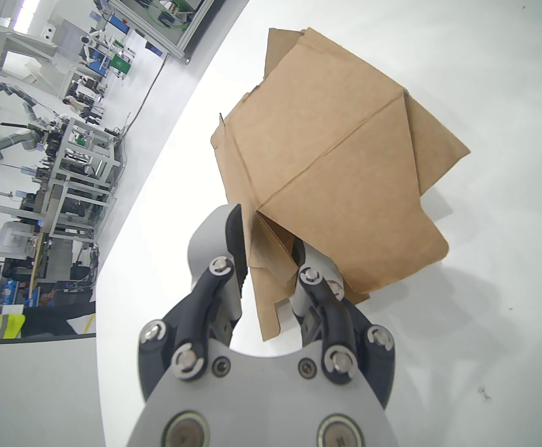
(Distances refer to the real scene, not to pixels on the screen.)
Can you estimate how far point 153,170 is from point 227,56? Tell me briefly.

The Euclidean distance from point 227,56 to point 153,170 measures 24.2 cm.

How much distance lies between point 103,281 and point 99,180, point to point? Tell me briefly.

Between point 103,281 and point 99,180, the distance is 384.6 cm.

How far into the scene is point 423,311, counting from the camera? Tell me briefly.

The distance from the camera to point 423,311 is 9.8 cm.

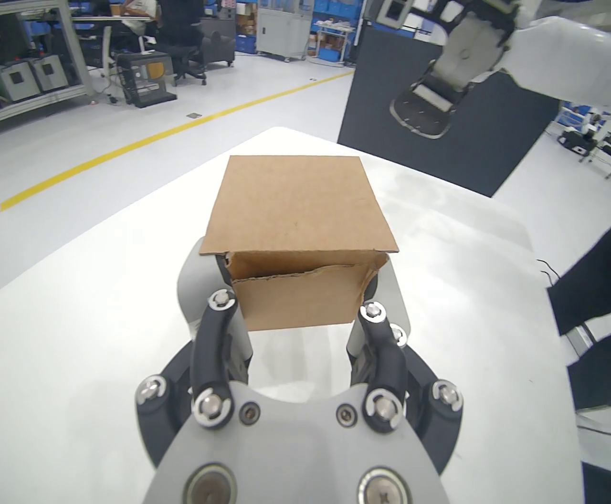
Can you estimate how far the carton at 296,205 is from point 281,289? Use a full sentence.

The Euclidean distance from point 281,289 to the carton at 296,205 measures 4.1 cm.

How much distance lies between point 483,204 and the counter at 453,286, point to point? Use a full sentence.

Between point 483,204 and the counter at 453,286, the distance is 27.8 cm.

How far into the scene is the carton at 296,205, counting from the camera? Use a full sentence.

The distance from the camera to the carton at 296,205 is 11.0 cm.

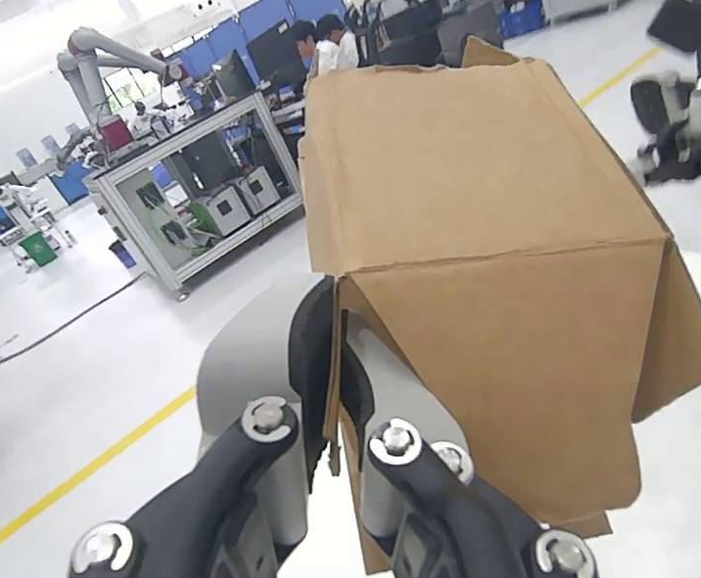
Can you estimate how far point 63,468 is from point 276,241? Tell me briefly.

The Euclidean distance from point 276,241 to point 63,468 measures 185.5 cm.

How much distance lies between point 121,500 and point 629,8, point to point? Tell me briefly.

Between point 121,500 and point 629,8, the distance is 624.5 cm.

How far into the scene is point 63,468, counting from the camera? Tell me briefly.

The distance from the camera to point 63,468 is 200.5 cm.

